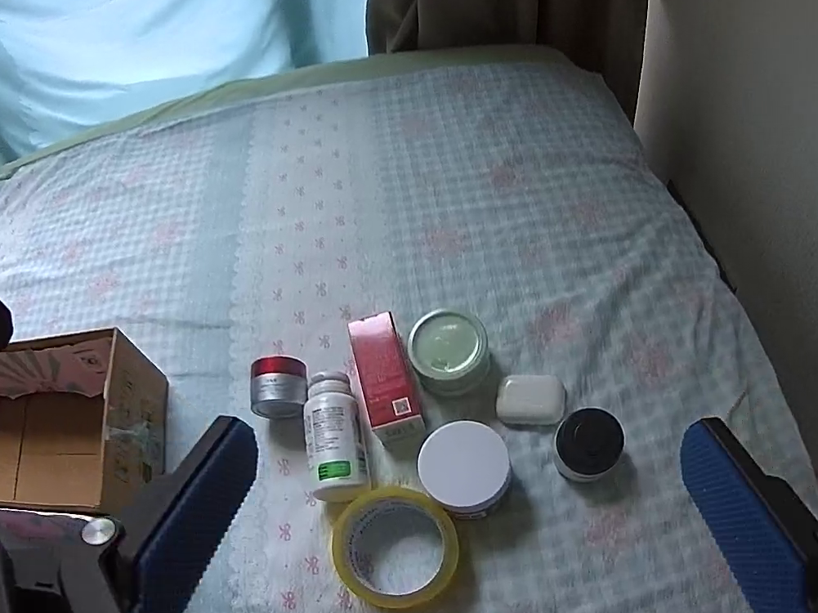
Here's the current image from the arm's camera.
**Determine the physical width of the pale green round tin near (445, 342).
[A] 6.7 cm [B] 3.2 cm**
A

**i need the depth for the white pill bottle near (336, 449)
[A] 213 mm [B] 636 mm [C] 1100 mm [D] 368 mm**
D

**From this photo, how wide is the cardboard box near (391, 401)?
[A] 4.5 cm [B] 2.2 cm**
A

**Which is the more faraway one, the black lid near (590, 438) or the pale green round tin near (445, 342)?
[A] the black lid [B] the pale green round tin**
B

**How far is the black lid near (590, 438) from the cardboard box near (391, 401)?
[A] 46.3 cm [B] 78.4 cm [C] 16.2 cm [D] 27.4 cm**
C

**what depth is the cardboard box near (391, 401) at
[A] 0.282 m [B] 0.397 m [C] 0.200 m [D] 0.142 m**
B

